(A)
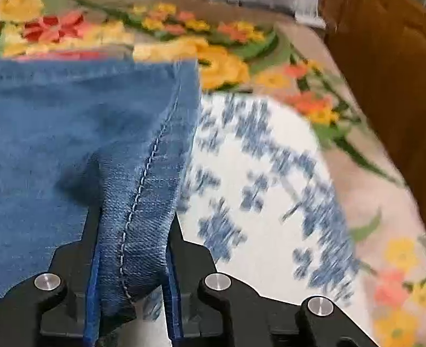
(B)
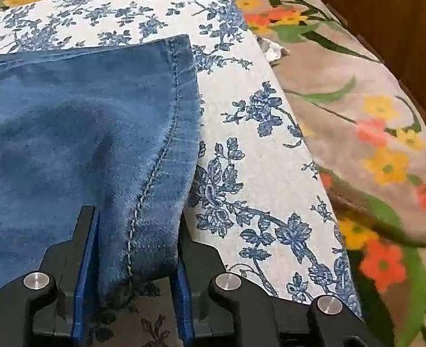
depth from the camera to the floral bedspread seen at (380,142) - 21.2 inches
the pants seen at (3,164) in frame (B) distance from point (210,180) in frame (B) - 4.9 inches
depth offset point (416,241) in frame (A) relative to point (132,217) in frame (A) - 17.7 inches
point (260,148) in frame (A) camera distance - 11.0 inches
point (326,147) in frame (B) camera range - 21.4 inches
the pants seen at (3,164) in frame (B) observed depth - 6.8 inches
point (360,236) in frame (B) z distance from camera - 18.0 inches
